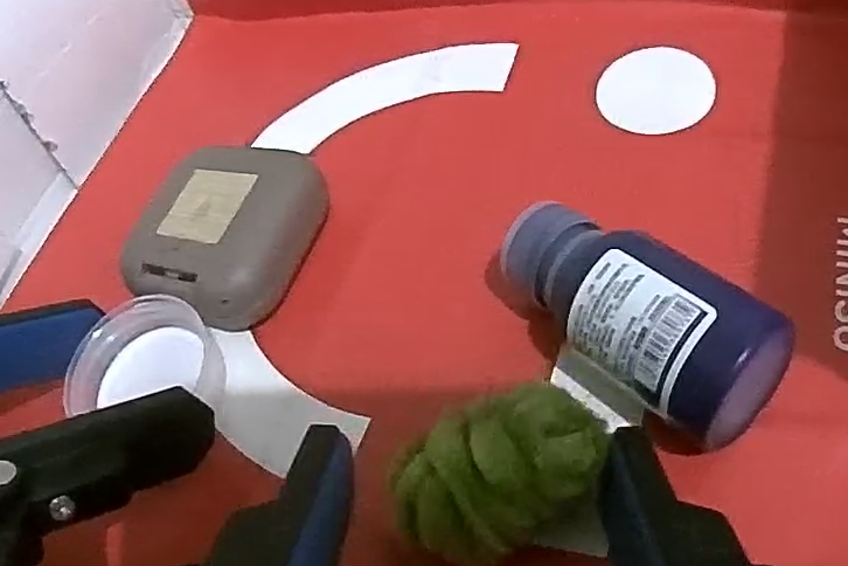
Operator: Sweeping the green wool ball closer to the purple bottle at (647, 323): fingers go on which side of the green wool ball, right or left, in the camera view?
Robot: left
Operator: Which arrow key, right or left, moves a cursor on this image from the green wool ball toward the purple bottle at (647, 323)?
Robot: right
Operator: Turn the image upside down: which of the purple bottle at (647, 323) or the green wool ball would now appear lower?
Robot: the purple bottle
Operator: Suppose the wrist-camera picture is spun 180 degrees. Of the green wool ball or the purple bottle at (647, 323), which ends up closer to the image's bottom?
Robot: the purple bottle
